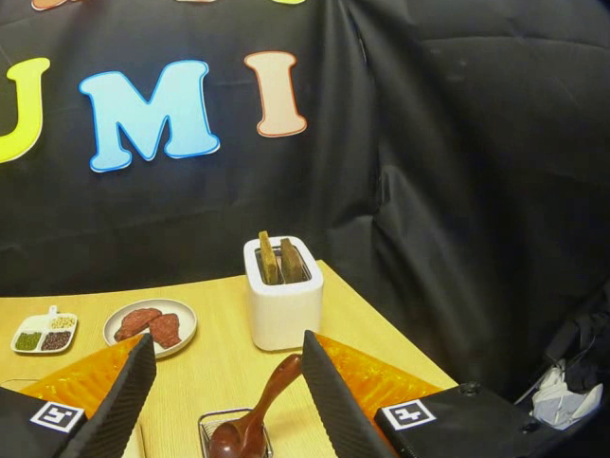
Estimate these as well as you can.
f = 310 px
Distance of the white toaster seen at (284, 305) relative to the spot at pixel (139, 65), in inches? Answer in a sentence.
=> The Euclidean distance from the spot at pixel (139, 65) to the white toaster seen at (284, 305) measures 32.2 in.
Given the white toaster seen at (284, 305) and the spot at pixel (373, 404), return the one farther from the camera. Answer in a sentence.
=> In this photo, of the white toaster seen at (284, 305) and the spot at pixel (373, 404), the more distant one is the white toaster seen at (284, 305).
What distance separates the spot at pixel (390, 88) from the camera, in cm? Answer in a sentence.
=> The distance from the camera to the spot at pixel (390, 88) is 95.1 cm.
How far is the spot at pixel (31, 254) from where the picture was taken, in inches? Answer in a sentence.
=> In camera coordinates, the spot at pixel (31, 254) has a depth of 24.2 in.
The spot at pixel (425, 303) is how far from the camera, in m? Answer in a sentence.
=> The distance between the lens and the spot at pixel (425, 303) is 0.901 m.
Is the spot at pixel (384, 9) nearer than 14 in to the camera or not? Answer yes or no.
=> no
